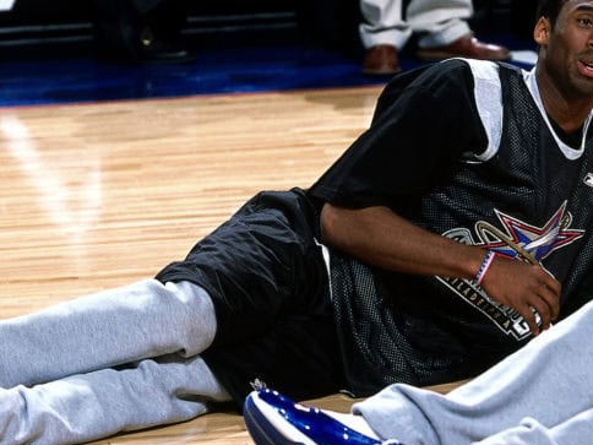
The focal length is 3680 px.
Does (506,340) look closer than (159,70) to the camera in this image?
Yes

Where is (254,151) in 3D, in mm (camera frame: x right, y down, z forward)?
(-123, -207, 10758)

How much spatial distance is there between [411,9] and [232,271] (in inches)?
274

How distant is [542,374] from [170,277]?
1.29 meters

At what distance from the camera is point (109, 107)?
12.3 metres

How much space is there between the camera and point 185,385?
249 inches

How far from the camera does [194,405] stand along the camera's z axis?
6.43 m

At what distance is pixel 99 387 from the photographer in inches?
245

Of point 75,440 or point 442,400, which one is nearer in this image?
point 442,400

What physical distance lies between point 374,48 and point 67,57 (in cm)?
181

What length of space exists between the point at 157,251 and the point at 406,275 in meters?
2.34

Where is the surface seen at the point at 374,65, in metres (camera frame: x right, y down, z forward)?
(0.27, -0.55, 12.98)

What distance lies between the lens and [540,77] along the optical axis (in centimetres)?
635

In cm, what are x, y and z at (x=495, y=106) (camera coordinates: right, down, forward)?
(34, -20, 626)

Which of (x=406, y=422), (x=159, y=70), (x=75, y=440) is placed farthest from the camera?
(x=159, y=70)

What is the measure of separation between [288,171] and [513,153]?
12.8 ft

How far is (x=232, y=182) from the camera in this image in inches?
394

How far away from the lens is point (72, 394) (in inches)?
244

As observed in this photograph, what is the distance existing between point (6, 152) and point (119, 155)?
390 mm

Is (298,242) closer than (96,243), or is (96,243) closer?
(298,242)

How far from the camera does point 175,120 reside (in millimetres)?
11789

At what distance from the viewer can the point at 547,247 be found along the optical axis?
638cm

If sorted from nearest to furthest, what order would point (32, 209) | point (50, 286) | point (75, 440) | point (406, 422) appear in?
point (406, 422) < point (75, 440) < point (50, 286) < point (32, 209)
